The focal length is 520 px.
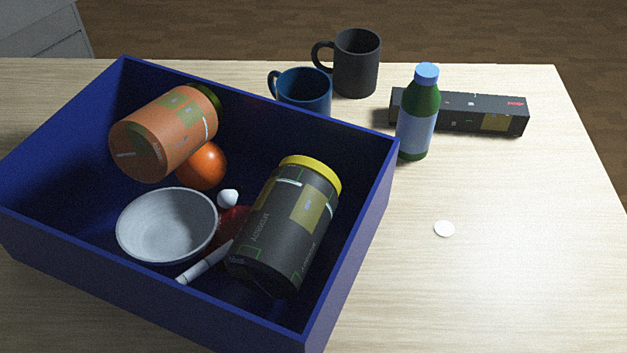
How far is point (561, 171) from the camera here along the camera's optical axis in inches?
27.99

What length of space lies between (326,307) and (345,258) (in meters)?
0.047

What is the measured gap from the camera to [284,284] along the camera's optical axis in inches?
19.68

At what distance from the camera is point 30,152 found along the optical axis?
1.898 ft

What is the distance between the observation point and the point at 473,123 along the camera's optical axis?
744 millimetres

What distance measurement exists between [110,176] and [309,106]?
283mm

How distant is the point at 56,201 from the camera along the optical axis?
2.106ft

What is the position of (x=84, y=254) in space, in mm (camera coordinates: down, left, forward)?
(75, 220, 495)

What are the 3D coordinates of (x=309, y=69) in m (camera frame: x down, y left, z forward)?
(-0.151, 0.005, 0.729)

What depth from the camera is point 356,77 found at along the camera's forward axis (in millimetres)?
773

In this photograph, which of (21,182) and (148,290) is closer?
(148,290)

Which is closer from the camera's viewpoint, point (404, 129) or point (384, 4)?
point (404, 129)

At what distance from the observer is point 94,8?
216.9cm

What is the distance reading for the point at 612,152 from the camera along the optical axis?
164.7 centimetres

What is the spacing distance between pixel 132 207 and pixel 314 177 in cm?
22.1

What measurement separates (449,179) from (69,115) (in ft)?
1.601

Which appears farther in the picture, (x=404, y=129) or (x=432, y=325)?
(x=404, y=129)
